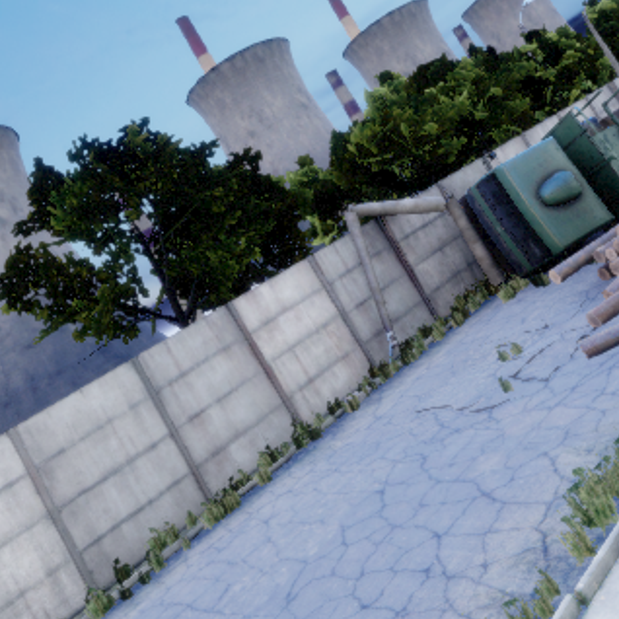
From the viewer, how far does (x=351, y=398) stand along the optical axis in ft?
52.0

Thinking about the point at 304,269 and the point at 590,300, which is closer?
the point at 590,300

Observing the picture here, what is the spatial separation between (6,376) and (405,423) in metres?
77.4

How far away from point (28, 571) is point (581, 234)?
14898 mm

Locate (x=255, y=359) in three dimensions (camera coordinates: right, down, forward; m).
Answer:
(-1.41, 1.16, 16.04)

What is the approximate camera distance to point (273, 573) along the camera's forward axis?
9.86 metres

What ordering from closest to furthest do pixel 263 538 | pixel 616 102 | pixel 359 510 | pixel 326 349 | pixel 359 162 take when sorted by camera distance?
pixel 359 510 < pixel 263 538 < pixel 326 349 < pixel 359 162 < pixel 616 102

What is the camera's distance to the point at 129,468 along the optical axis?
13.8 meters

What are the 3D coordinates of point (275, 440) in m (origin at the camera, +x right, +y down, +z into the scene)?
(-0.90, 3.08, 15.74)

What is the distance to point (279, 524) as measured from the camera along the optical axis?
37.7ft

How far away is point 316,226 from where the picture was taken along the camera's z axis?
48008 millimetres

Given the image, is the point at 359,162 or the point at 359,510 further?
the point at 359,162

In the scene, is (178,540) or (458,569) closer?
(458,569)

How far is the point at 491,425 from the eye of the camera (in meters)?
10.6

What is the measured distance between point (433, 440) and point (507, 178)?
344 inches

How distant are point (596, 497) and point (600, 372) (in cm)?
394

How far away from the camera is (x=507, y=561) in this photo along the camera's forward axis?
282 inches

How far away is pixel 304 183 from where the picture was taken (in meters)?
49.6

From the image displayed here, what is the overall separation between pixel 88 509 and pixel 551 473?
362 inches

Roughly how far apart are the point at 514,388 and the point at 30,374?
78069mm

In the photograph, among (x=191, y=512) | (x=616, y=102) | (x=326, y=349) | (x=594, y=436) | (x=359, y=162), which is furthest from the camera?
(x=616, y=102)

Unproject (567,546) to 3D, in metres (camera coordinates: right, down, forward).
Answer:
(2.55, 2.30, 6.89)

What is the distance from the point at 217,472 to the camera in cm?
1481
